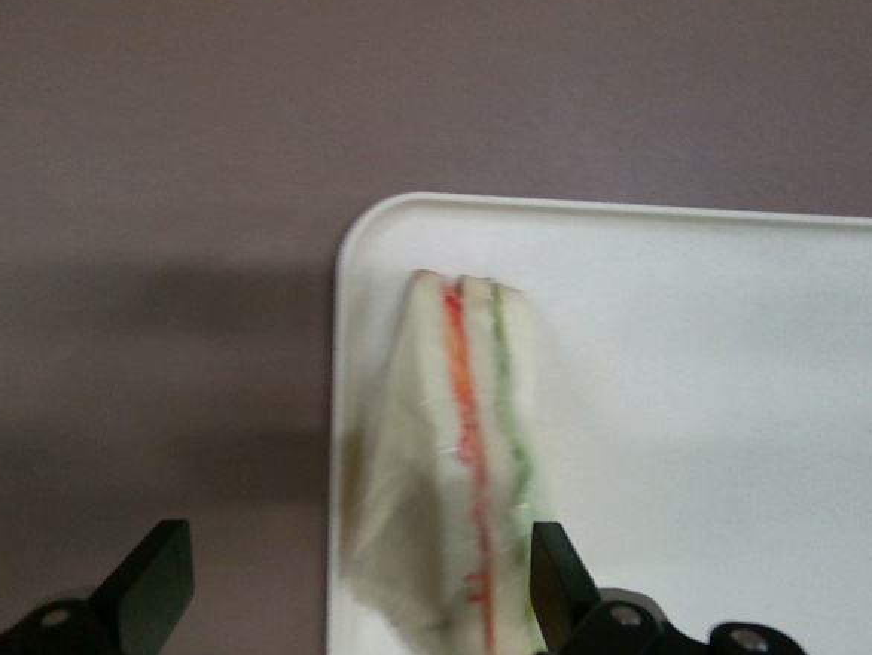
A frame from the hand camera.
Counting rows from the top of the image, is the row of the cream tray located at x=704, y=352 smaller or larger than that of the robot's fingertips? smaller
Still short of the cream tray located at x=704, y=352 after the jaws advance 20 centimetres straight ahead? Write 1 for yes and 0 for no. 0
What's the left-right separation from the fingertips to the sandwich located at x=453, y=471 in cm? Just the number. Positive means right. 2.7
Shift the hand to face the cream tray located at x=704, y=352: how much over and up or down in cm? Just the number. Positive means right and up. (14.5, 3.3)
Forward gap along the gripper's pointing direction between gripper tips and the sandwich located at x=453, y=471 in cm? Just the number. 2.6
